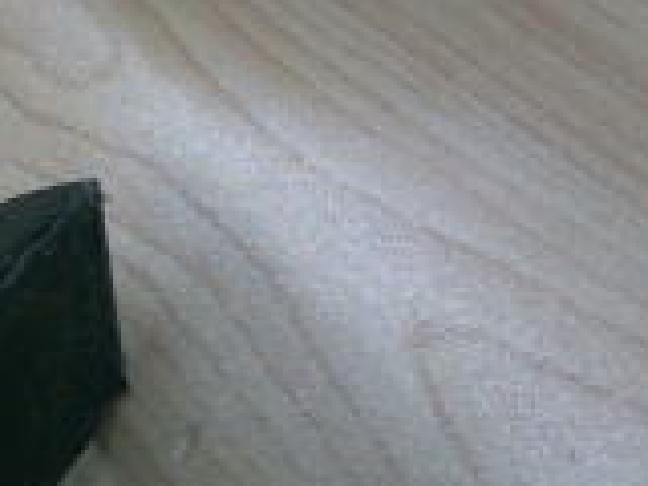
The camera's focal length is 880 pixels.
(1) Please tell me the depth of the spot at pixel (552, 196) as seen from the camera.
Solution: 104 millimetres
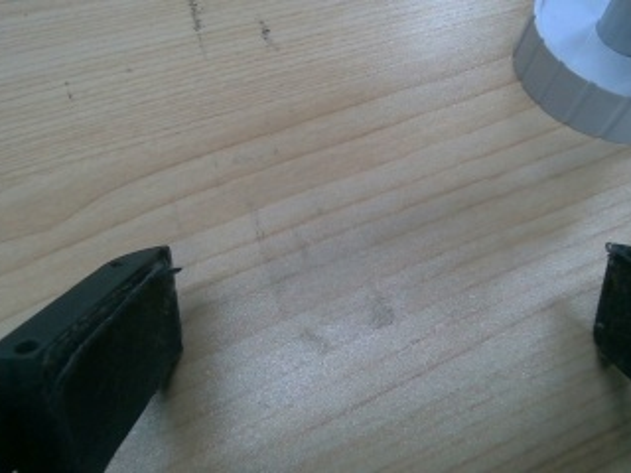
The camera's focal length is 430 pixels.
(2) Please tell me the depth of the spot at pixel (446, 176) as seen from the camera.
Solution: 111 millimetres
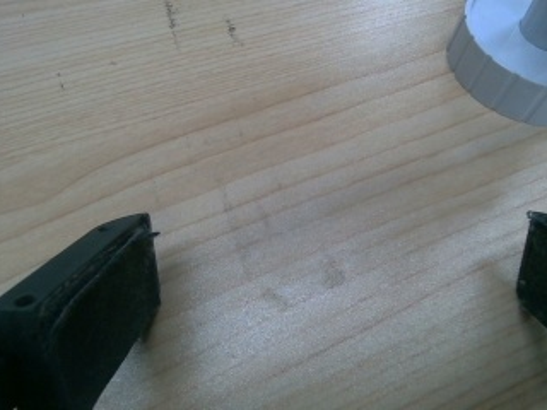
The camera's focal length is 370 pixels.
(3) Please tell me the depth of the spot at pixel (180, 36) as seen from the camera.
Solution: 139 millimetres
